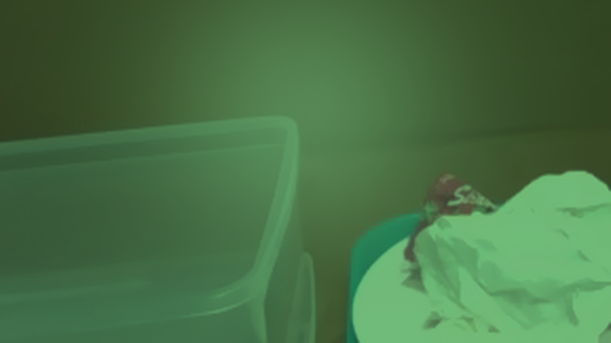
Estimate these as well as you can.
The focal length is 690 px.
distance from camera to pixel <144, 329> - 9.7 inches
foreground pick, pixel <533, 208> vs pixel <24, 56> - Pixel <533, 208>
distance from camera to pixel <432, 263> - 14.7 inches
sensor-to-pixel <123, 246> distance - 17.0 inches
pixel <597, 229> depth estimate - 13.7 inches
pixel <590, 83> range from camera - 22.7 inches
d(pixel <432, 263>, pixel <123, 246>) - 7.3 inches
